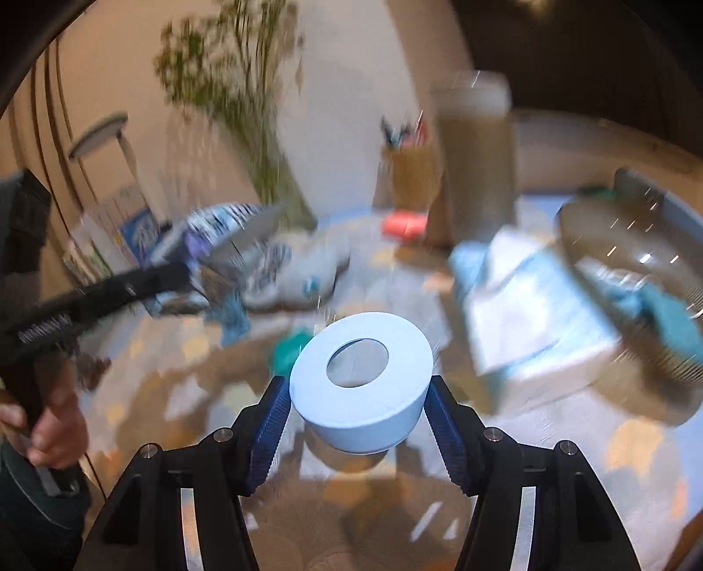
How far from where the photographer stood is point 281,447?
0.189 meters

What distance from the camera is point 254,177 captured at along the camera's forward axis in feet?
1.410

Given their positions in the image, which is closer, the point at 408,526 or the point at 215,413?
the point at 408,526

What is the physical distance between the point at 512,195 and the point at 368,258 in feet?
0.668

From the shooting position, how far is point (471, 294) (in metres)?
0.169

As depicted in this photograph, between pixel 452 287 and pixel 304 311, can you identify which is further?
pixel 304 311

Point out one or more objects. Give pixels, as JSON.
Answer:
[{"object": "pale blue ring-shaped roll", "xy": [363, 380]}, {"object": "glass bowl", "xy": [624, 246]}]

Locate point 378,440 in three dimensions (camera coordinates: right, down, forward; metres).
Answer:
(0.009, 0.048, 0.092)

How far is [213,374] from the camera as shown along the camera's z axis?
0.903 feet

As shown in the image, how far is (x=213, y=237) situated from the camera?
4.94 inches

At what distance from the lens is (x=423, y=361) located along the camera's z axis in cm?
9.7

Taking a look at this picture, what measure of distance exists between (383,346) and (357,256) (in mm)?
268

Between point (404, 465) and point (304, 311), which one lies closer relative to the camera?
point (404, 465)

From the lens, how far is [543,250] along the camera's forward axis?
171mm

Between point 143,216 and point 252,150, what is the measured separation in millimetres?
385

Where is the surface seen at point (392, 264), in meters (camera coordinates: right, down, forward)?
(0.047, -0.056, 0.326)

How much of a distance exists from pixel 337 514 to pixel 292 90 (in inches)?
23.10

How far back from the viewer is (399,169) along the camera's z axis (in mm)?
376
